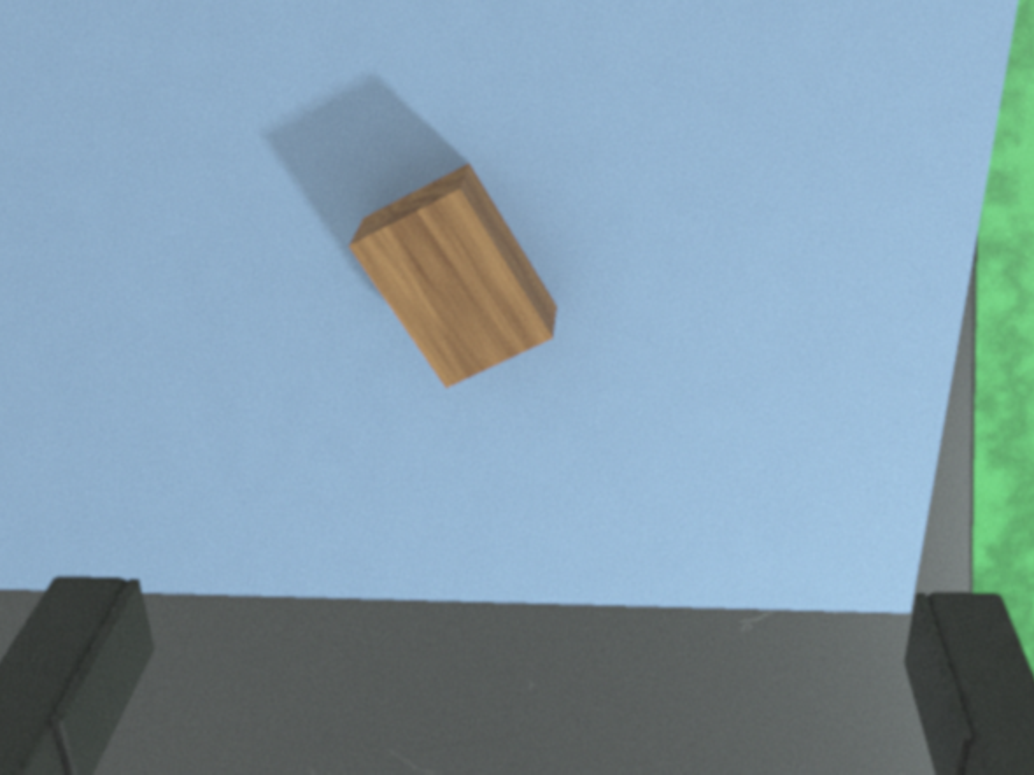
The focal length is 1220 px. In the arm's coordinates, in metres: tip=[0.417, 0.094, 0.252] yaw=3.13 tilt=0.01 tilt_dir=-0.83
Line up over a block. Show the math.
Block: at (456, 276)
Spot straight below the gripper: (591, 94)
Offset right in the picture ≈ -0.037 m
Offset up in the picture ≈ -0.047 m
Picture right, in the arm's axes = (cos(yaw), sin(yaw)) = (cos(3.13), sin(3.13)) = (-1.000, 0.012)
Picture up, in the arm's axes = (-sin(yaw), cos(yaw)) = (-0.012, -1.000)
Move = offset right · picture right + offset up · picture up = -0.037 · (-1.000, 0.012) + (-0.047) · (-0.012, -1.000) = (0.038, 0.047) m
Target = tip + move = (0.417, 0.094) + (0.038, 0.047) = (0.455, 0.141) m
Length of the move = √(0.038² + 0.047²) = 0.060 m
Already lined up (within 0.02 m)? 0.060 ≥ 0.02, so no
